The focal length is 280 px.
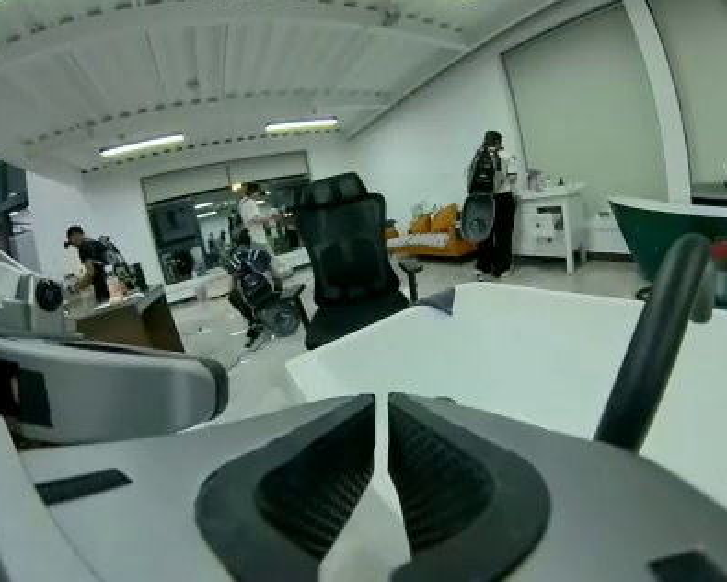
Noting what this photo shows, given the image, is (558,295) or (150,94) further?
(150,94)

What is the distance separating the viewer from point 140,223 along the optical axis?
4.40m

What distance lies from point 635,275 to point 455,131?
293.5 centimetres

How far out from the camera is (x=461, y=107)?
3.22 meters

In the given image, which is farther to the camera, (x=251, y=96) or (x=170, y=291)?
(x=170, y=291)

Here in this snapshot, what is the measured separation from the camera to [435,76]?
10.919ft

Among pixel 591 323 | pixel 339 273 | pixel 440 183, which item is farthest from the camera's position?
pixel 440 183

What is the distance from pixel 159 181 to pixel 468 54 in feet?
18.39

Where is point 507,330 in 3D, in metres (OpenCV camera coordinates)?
(0.475, 0.139, 0.862)

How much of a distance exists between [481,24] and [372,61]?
4.844 ft

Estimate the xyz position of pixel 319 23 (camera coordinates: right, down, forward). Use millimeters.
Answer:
(-423, -2330, 1789)

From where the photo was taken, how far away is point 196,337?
2874 millimetres

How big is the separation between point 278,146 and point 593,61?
5.17 m

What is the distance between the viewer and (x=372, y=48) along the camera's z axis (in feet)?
8.76

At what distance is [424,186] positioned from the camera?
14.431 ft

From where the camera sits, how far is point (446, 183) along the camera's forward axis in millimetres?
3966

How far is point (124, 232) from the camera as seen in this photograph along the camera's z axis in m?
4.30

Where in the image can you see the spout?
(652,343)
